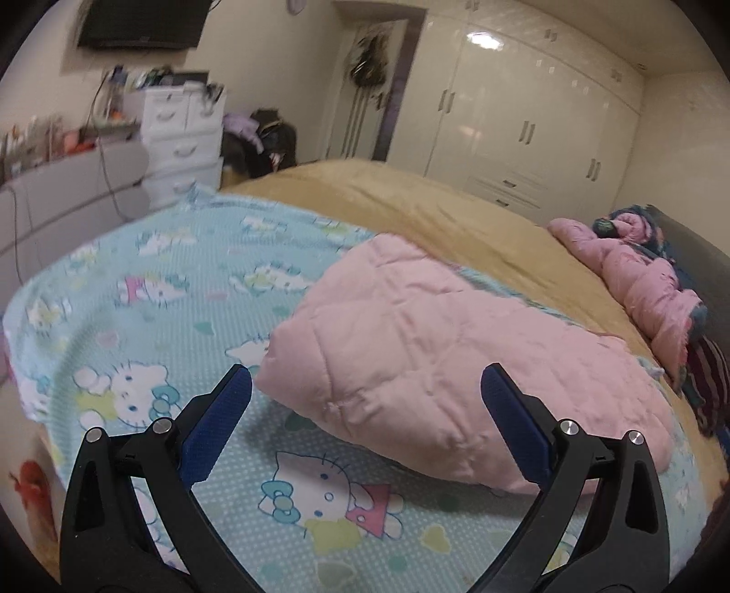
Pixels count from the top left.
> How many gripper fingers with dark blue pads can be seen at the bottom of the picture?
Two fingers
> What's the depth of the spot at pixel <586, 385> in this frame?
Its depth is about 24cm.
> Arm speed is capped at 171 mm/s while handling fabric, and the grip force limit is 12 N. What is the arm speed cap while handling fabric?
171 mm/s
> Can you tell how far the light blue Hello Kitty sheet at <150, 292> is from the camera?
It's about 31cm away.
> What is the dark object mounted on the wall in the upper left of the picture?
It is a flat-screen television.
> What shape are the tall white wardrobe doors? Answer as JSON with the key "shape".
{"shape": "rectangular"}
